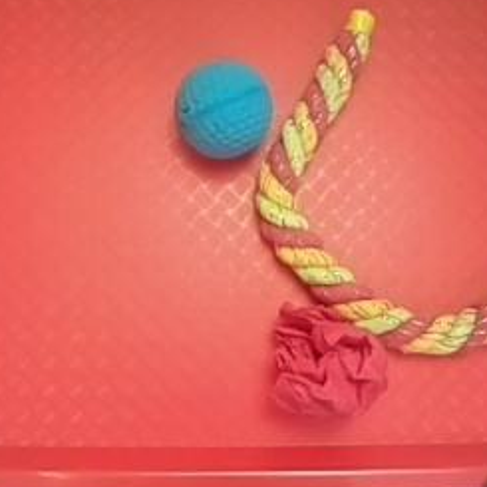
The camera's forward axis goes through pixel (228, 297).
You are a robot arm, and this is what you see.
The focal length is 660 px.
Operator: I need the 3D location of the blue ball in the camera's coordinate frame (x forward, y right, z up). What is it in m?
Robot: (0.257, -0.002, 0.074)
